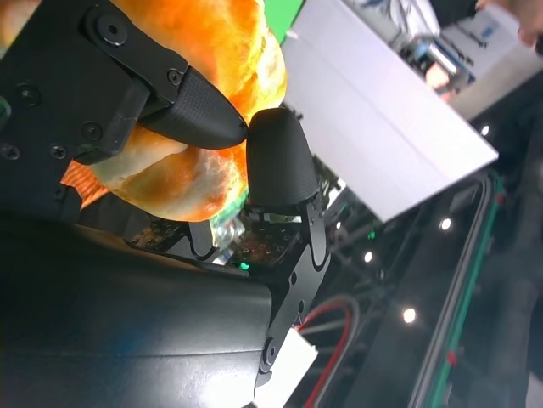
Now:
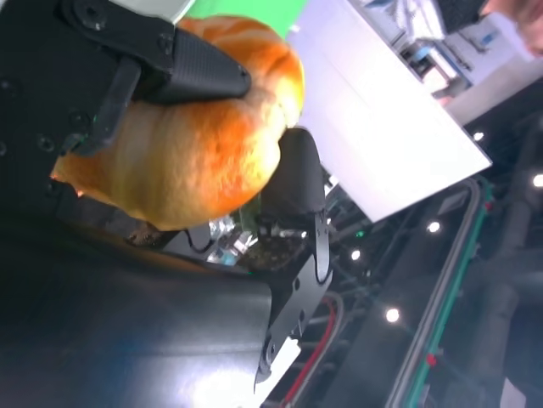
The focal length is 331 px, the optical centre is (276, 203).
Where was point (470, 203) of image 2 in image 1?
[481, 198]
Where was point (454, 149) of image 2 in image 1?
[460, 143]
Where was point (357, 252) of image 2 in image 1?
[370, 254]
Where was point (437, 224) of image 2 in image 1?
[449, 221]
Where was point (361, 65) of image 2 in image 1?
[362, 66]
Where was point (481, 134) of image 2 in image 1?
[487, 128]
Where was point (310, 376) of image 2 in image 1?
[329, 381]
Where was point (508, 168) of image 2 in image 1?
[518, 159]
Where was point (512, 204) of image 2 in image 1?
[525, 196]
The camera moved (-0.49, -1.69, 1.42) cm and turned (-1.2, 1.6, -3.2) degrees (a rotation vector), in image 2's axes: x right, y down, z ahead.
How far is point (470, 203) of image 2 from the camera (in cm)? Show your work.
Match in image 1: (481, 198)
Lens distortion: small
Corrected for the turn = (481, 198) rotated by (1.2, -1.6, 3.2) degrees = (469, 202)
Shift in x = 469 − 470 = -1 px, too small to triangulate
Estimated depth ≈ 404.8 cm
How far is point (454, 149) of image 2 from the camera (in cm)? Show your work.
Match in image 1: (460, 143)
Lens distortion: small
Corrected for the turn = (460, 143) rotated by (1.2, -1.6, 3.2) degrees = (452, 147)
Shift in x = 452 − 454 = -2 px, too small to triangulate
Estimated depth ≈ 224.6 cm
